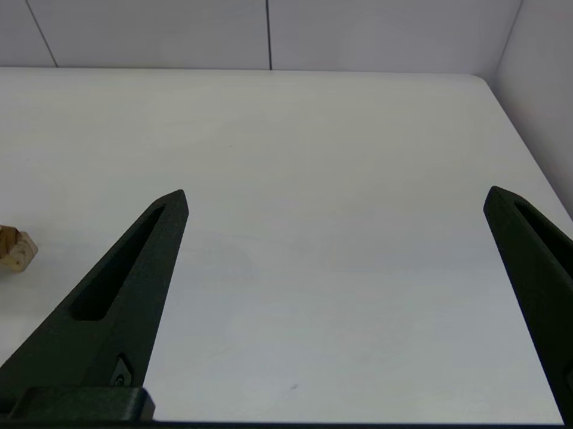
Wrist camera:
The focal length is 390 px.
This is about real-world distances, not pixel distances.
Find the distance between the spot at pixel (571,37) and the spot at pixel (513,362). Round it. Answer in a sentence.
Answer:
A straight line from the spot at pixel (571,37) to the spot at pixel (513,362) would be 42 centimetres long.
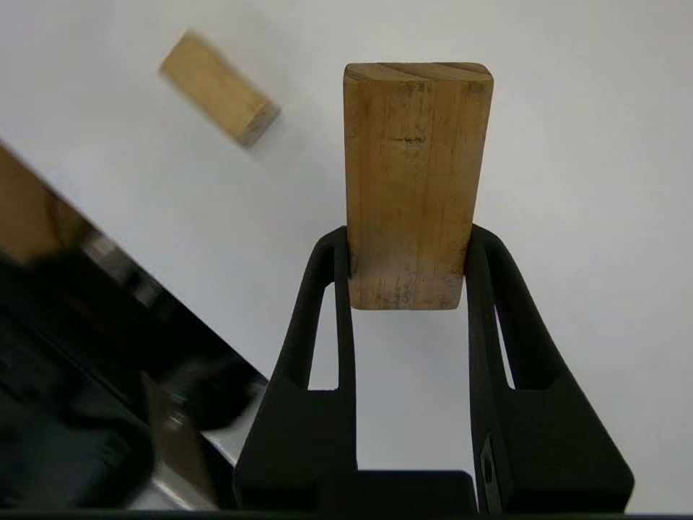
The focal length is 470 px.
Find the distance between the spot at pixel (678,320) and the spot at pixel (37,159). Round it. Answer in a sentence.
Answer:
A straight line from the spot at pixel (678,320) to the spot at pixel (37,159) would be 47 centimetres long.
